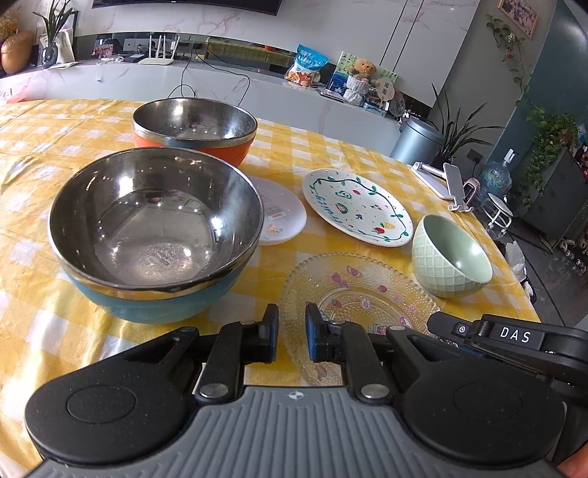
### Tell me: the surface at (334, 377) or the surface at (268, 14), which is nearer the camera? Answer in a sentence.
I'd say the surface at (334, 377).

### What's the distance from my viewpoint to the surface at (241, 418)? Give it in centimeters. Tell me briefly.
Around 5.0 cm.

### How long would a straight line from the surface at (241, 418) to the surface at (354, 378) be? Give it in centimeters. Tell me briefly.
Approximately 3.1 cm.

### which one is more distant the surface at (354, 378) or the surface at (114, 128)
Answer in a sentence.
The surface at (114, 128) is the more distant one.

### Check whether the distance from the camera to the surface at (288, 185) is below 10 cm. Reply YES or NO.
NO

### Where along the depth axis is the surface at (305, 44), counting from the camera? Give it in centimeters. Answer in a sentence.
The surface at (305, 44) sits about 122.6 cm away.

